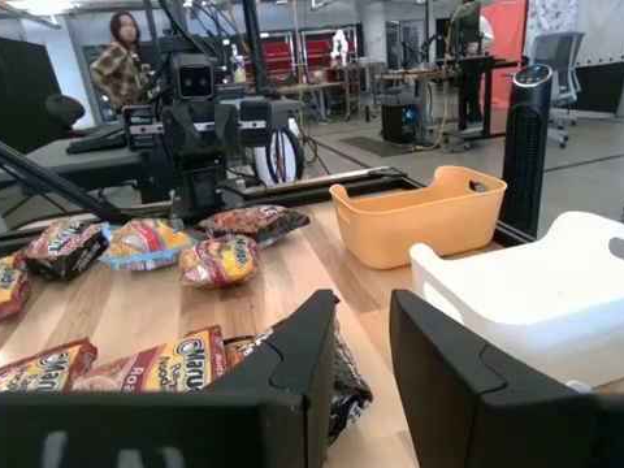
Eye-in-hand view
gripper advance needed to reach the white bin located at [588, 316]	146 mm.
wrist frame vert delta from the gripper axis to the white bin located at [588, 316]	92 mm down.
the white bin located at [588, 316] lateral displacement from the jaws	166 mm right.
